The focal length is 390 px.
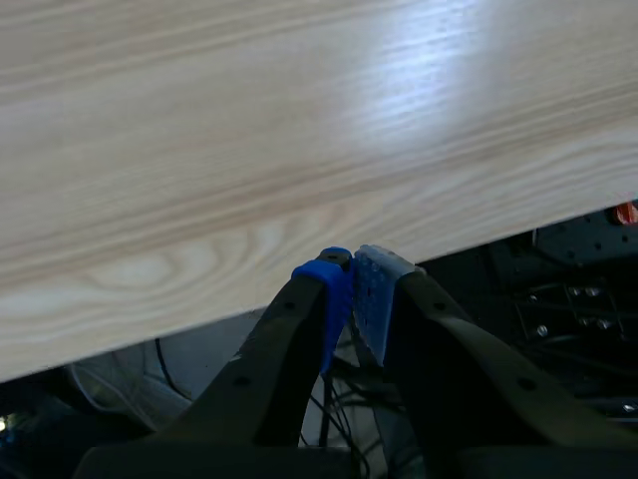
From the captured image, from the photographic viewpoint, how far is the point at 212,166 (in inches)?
6.95

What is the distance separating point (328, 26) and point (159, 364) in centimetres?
87.3

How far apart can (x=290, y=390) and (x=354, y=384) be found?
348 mm

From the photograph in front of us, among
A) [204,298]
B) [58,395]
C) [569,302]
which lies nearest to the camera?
[204,298]

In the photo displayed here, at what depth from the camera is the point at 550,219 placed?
0.582 feet

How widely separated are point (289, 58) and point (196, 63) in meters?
0.043

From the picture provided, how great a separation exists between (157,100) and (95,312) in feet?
0.325

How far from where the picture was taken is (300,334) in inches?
3.28

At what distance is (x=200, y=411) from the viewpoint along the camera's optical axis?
60 mm

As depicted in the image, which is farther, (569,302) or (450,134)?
(569,302)

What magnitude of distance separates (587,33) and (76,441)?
0.961 m

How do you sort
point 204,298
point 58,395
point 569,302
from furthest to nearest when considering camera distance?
point 58,395 > point 569,302 > point 204,298

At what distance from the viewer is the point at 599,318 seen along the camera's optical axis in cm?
35.3

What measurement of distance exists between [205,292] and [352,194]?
0.078 m

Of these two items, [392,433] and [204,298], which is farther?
[392,433]

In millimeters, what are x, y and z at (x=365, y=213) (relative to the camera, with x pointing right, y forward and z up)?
(19, 176, 15)

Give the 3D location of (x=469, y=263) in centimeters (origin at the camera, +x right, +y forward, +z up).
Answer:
(15.4, 40.9, -1.7)

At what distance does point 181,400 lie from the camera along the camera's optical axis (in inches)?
34.47

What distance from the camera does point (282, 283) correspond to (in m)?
0.171

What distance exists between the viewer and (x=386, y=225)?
0.175m

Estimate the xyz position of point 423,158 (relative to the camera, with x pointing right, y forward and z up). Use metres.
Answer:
(0.046, 0.179, 0.041)

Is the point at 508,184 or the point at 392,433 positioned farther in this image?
the point at 392,433

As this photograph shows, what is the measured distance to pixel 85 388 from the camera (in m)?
0.843
